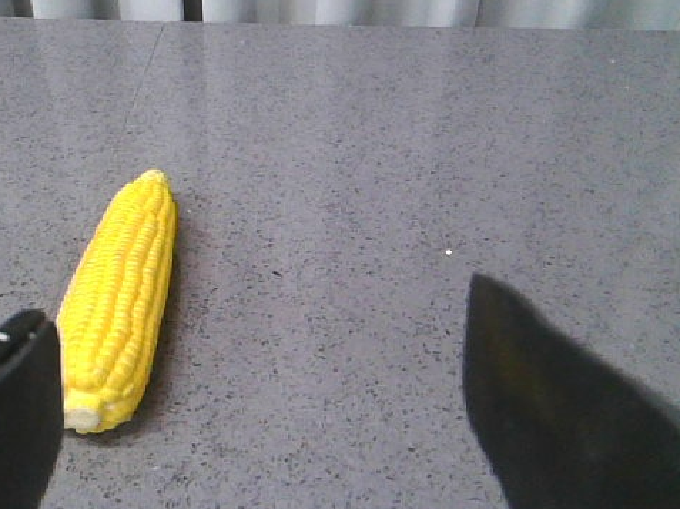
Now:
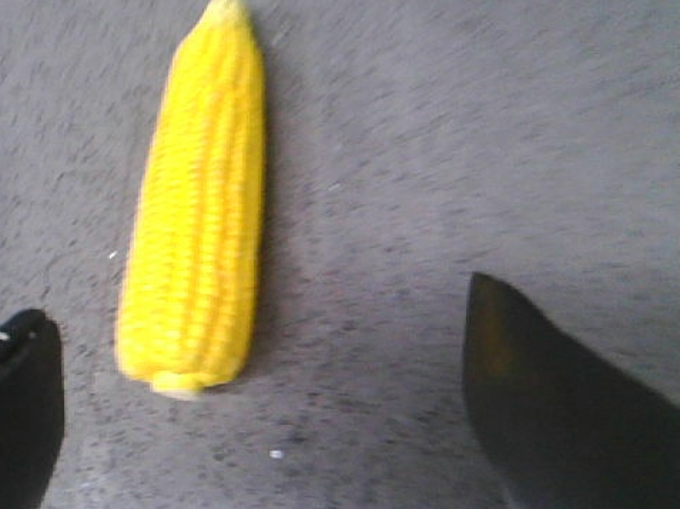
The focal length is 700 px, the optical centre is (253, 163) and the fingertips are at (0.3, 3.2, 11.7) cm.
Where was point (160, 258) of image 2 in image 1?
[83, 306]
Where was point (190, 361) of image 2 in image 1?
[97, 374]
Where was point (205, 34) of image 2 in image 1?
[137, 184]
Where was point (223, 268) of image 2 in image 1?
[132, 317]
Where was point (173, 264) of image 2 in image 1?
[93, 309]
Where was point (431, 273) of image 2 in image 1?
[296, 358]
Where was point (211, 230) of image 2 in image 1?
[126, 291]
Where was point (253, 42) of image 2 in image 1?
[171, 197]
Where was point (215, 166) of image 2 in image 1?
[134, 253]
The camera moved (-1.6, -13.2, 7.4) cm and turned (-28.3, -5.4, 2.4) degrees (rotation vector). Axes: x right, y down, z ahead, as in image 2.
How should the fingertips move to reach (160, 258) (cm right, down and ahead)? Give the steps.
Match in image 1: (83, 306)
Lens distortion: small
Without the rotation = (83, 306) rotated by (28.3, 5.4, -2.4) degrees = (149, -41)
Disparity in y = -41 - 258 = -299 px
Pixels from centre = -41 - 163 = -204 px
Depth = (focal length · move down - pixels from centre · move ahead) / disparity = (700 · (-13.2) - (-204) · 7.4) / (-299) = (-9240 - (-1509.6)) / (-299) = -7730.4 / (-299) = 25.9 cm
Right of the camera = (x - centre x) · depth / focal length = (160 - 253) · 25.9 / 700 = -3.4 cm
Down from the camera = (y - centre y) · depth / focal length = (258 - 163) · 25.9 / 700 = 3.5 cm
Offset = (right, down, depth) - fingertips = (-3.4, 3.5, 25.9) - (0.3, 3.2, 11.7) = (-3.7, 0.3, 14.2) cm
Would the fingertips close on that exact spot? no
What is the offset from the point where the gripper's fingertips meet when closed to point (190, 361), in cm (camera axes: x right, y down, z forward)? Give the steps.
Match in image 1: (97, 374)
Lens distortion: small
Without the rotation = (97, 374) rotated by (28.3, 5.4, -2.4) degrees = (171, 24)
Disparity in y = 24 - 361 = -337 px
Pixels from centre = 24 - 163 = -139 px
Depth = (focal length · move down - pixels from centre · move ahead) / disparity = (700 · (-13.2) - (-139) · 7.4) / (-337) = (-9240 - (-1028.6)) / (-337) = -8211.4 / (-337) = 24.4 cm
Right of the camera = (x - centre x) · depth / focal length = (190 - 253) · 24.4 / 700 = -2.2 cm
Down from the camera = (y - centre y) · depth / focal length = (361 - 163) · 24.4 / 700 = 6.9 cm
Offset = (right, down, depth) - fingertips = (-2.2, 6.9, 24.4) - (0.3, 3.2, 11.7) = (-2.5, 3.7, 12.7) cm
Would the fingertips close on that exact spot? no
